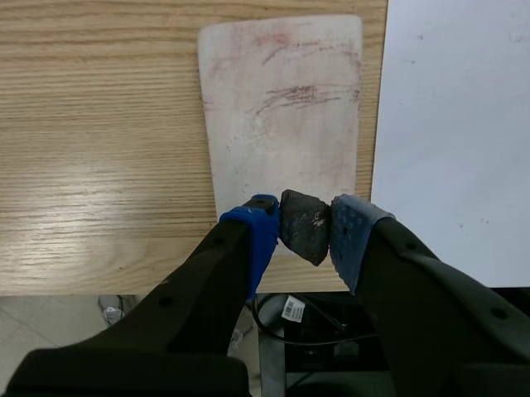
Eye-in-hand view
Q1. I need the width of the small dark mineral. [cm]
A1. Roughly 2 centimeters

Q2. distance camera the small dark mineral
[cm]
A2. Roughly 14 centimeters

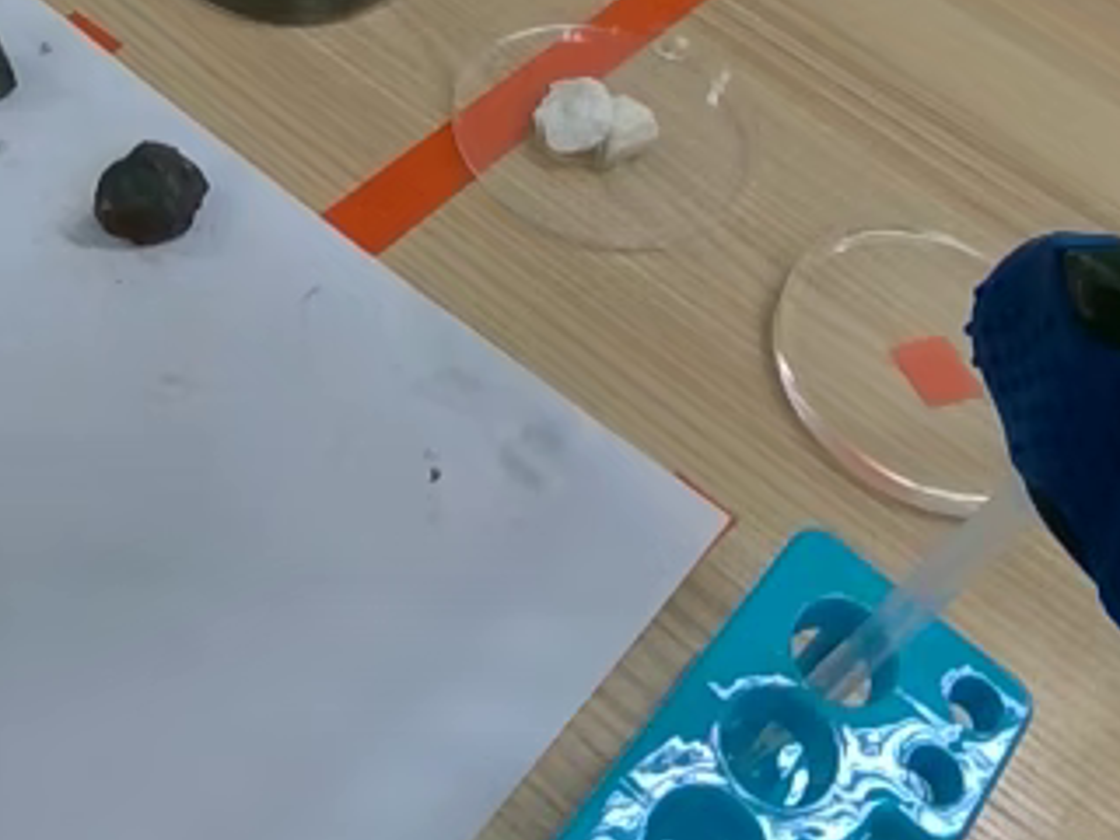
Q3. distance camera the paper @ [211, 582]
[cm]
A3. Roughly 29 centimeters

